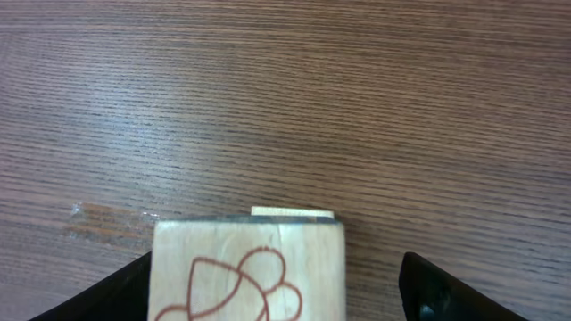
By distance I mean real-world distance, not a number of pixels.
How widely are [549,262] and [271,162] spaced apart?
4.90 inches

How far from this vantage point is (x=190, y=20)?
0.509 feet

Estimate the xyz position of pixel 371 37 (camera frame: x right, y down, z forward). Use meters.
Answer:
(0.044, -0.061, 0.143)

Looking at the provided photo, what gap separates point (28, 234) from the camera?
0.472 ft

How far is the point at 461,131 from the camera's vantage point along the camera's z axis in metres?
0.131

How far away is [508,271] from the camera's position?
0.395 ft

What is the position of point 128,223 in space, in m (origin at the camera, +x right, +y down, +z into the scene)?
(-0.075, 0.031, 0.140)

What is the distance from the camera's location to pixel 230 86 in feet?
0.480

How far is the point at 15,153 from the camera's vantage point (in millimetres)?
152

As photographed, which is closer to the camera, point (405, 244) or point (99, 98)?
point (405, 244)

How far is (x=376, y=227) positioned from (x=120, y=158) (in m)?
0.129

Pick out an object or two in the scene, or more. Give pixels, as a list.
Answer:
- top cube (248, 267)

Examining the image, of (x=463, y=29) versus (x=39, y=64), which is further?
(x=39, y=64)

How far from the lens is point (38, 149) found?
0.151 m

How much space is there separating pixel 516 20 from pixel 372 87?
76 mm

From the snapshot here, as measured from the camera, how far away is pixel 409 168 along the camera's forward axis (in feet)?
0.430

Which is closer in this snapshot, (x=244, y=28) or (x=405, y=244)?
(x=405, y=244)
